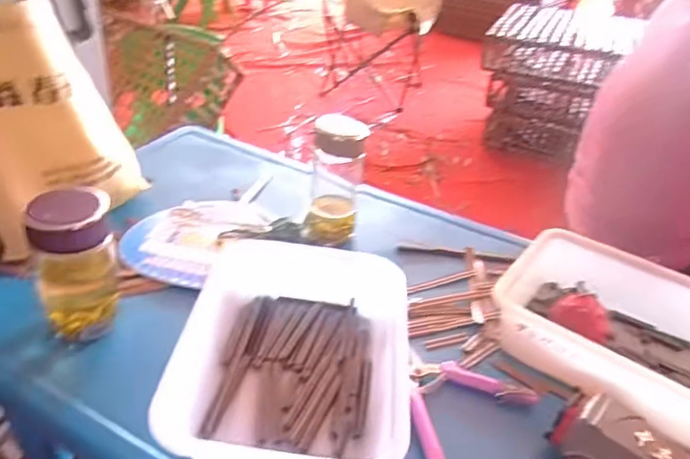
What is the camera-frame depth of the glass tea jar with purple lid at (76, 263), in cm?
55.1
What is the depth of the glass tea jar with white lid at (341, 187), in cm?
73.9
